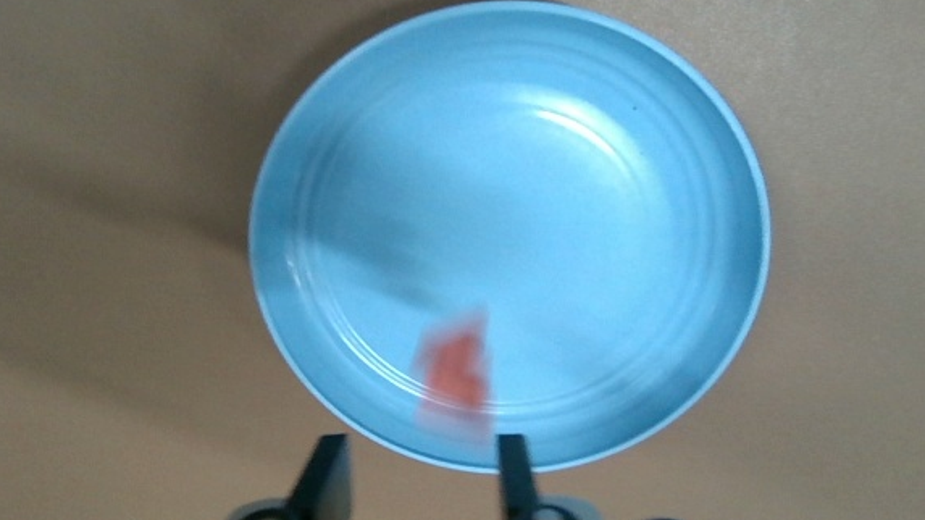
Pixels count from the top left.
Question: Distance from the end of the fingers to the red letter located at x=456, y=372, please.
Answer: 11.4 centimeters.

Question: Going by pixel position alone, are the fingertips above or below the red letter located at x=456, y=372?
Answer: Below.

